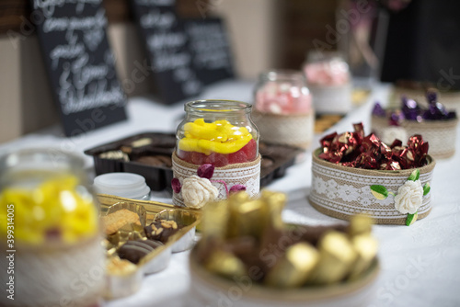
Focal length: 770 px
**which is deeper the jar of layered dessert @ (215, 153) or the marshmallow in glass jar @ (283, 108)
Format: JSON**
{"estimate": "marshmallow in glass jar"}

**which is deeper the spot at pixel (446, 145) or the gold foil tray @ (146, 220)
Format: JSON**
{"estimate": "spot at pixel (446, 145)"}

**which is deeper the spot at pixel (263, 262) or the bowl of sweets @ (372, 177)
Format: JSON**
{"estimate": "bowl of sweets @ (372, 177)"}

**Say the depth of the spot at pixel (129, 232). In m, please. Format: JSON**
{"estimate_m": 0.916}

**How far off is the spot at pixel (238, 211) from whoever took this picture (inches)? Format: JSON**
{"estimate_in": 30.4}

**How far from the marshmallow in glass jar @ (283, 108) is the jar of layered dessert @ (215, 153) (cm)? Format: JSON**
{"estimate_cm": 36.1}

